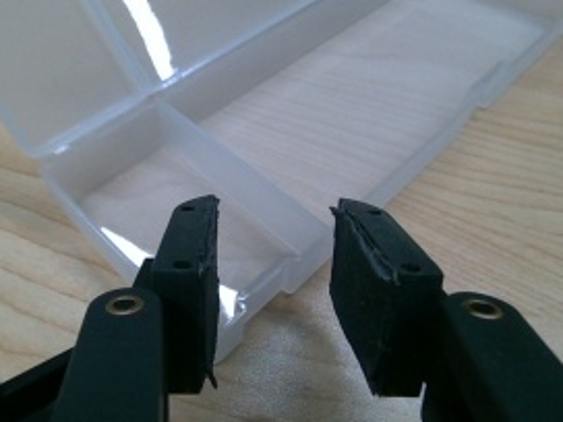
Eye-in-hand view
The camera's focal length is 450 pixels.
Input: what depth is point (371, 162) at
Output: Roughly 0.157 m
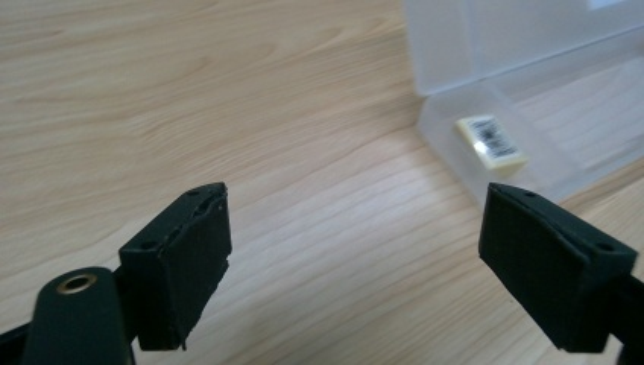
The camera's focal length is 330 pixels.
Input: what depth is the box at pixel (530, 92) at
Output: Roughly 0.208 m
